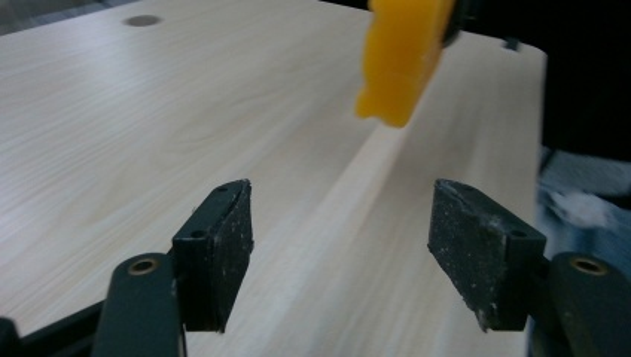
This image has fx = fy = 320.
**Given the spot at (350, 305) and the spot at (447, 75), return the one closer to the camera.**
the spot at (350, 305)

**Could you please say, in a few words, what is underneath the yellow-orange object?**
A pale wood-grain tabletop

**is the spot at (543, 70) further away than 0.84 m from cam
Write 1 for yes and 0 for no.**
0

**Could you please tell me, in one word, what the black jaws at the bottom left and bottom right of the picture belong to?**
Gripper

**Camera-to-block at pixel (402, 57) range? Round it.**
~0.15 m

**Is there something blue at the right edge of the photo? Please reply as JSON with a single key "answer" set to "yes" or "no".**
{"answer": "yes"}

